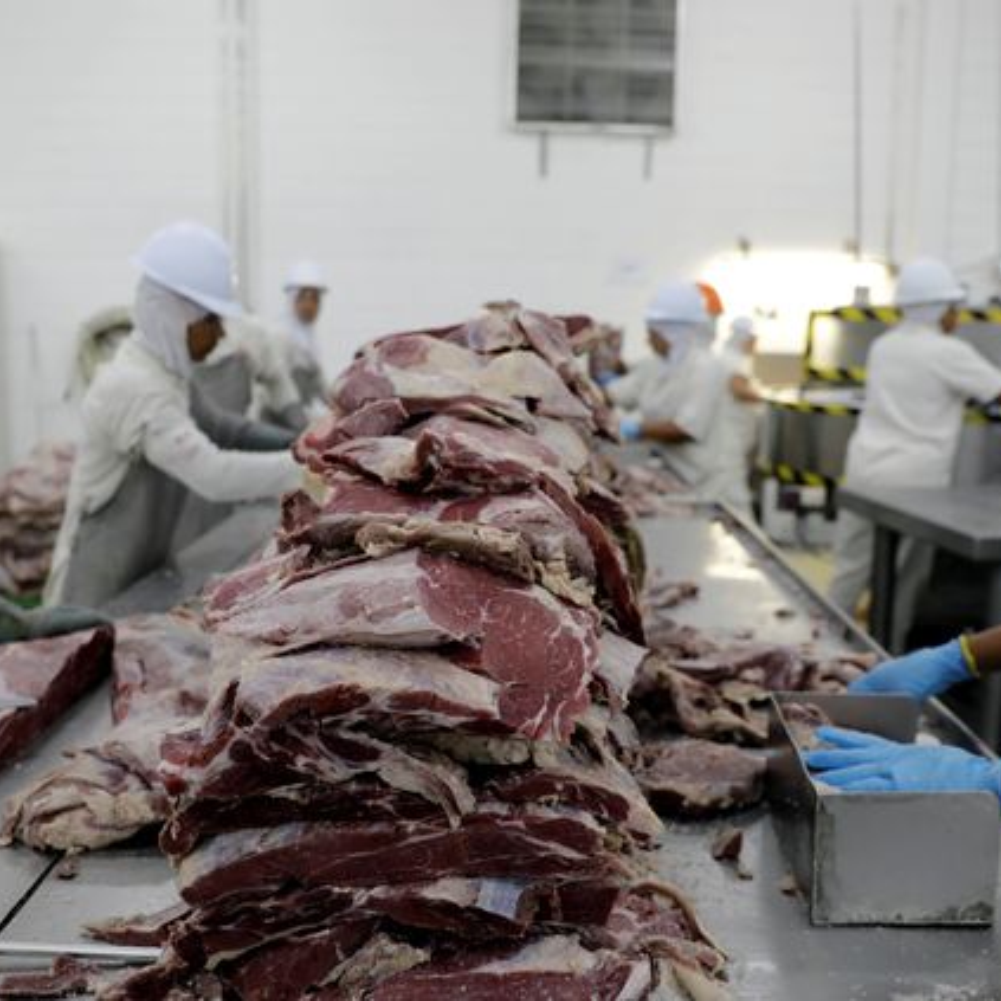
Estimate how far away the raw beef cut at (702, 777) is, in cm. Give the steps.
Endpoints: (637, 772), (763, 791)
True span ≈ 21.7 cm
Apparent span = √((763 - 637)² + (791 - 772)²) = 127 px
Focal length ≈ 1190 px
Distance from the camera = focal length × true span / apparent span = 1190 × 21.7 / 127 = 203.3 cm
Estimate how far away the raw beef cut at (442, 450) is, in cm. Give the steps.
Endpoints: (307, 458), (574, 477)
True span ≈ 38.5 cm
Apparent span = √((574 - 307)² + (477 - 458)²) = 268 px
Distance from the camera = focal length × true span / apparent span = 1190 × 38.5 / 268 = 171.0 cm
